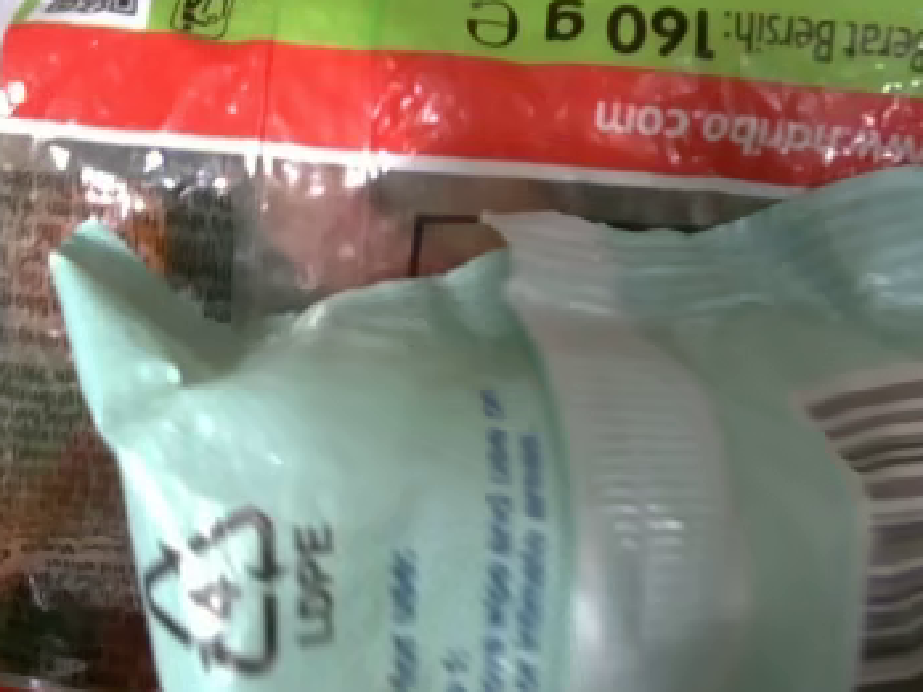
Input: Tap the long barcode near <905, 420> on its left side, camera view. Does the long barcode end up farther or closer, relative to the green packet near <563, 497>?
Output: farther
Input: Trimming a strip off just one side edge, which side, right or left, would you crop to cut out the green packet near <563, 497> but keep the long barcode?
Output: left
